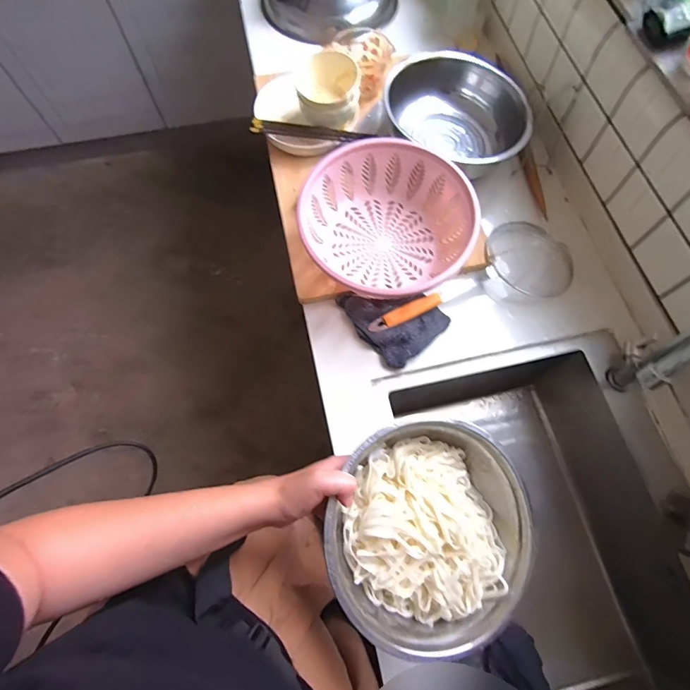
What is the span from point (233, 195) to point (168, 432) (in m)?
1.010

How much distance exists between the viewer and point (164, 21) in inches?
55.40

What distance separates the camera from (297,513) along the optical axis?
1.215ft

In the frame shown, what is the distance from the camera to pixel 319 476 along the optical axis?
1.210 feet

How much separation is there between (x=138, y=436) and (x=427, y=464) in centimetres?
131.0

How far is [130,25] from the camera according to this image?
55.41 inches

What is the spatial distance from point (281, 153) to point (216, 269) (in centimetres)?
98.2

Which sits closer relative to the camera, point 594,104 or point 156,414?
point 594,104

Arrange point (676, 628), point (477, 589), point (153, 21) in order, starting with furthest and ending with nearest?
1. point (153, 21)
2. point (676, 628)
3. point (477, 589)

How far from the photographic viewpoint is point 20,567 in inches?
11.88

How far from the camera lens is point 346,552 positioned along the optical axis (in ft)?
1.353

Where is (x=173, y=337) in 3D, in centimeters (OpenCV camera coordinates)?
(-70.6, -3.0, 164.6)

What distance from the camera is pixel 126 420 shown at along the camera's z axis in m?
1.481

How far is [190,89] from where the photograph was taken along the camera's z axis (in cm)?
161.9

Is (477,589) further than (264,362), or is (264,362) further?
(264,362)

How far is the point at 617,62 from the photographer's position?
65.4 cm

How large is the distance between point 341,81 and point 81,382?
1443 millimetres

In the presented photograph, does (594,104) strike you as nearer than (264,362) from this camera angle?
Yes

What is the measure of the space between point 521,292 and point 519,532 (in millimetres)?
439

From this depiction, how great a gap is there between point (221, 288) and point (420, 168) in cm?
116.3

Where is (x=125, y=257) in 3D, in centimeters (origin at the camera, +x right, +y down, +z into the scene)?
(-94.7, -37.9, 172.6)

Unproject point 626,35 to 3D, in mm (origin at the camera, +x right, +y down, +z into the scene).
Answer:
(440, -483, 625)

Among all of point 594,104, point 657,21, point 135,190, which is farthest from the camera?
point 135,190
